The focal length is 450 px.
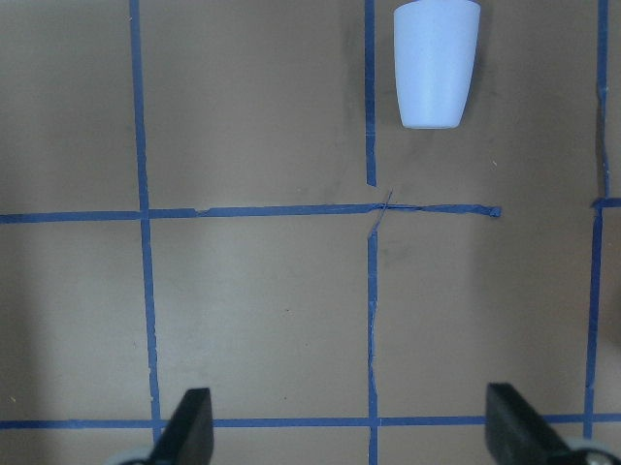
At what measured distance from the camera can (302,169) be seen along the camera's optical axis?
472mm

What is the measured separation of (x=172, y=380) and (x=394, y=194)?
1.055 feet

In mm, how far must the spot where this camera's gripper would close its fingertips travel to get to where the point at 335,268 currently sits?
326

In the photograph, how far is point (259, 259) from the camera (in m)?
0.49

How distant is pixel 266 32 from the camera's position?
455 millimetres

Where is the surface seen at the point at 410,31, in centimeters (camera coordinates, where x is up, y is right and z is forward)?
(18.2, 8.9, 40.3)

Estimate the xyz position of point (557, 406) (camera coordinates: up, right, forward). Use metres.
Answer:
(-0.193, 0.275, 0.502)

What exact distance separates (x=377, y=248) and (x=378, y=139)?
11.4 cm

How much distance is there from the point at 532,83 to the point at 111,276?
487mm

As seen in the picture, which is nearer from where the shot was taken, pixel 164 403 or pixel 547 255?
pixel 547 255

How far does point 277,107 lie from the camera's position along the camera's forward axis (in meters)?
0.47

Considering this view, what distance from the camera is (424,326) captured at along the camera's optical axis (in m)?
0.49

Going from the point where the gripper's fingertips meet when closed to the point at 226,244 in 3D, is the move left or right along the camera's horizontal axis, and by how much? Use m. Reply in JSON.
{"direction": "left", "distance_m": 0.104}

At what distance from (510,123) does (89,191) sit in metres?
0.45

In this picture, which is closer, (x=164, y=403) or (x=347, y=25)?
(x=347, y=25)

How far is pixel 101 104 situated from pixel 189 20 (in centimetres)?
12.5

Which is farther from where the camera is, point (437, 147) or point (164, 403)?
point (164, 403)

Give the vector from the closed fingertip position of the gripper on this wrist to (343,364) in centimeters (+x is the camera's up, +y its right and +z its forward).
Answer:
(-8.8, 2.2, 34.0)

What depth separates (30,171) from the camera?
0.48 meters

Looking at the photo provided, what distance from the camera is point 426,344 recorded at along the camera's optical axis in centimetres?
49.5

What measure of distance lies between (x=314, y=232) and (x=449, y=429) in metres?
0.27

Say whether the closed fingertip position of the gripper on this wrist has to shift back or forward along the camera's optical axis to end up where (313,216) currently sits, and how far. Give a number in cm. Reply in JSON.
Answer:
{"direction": "forward", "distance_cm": 31.8}

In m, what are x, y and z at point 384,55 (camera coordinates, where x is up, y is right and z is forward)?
(0.182, 0.074, 0.458)

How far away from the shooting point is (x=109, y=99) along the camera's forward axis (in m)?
0.47

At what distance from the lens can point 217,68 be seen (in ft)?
1.51
